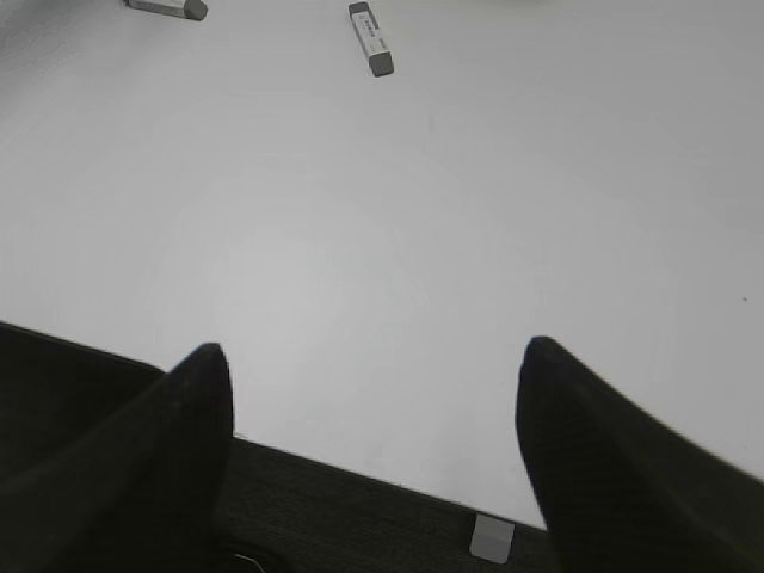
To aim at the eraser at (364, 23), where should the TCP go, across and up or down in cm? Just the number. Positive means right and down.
-0.3, -5.6
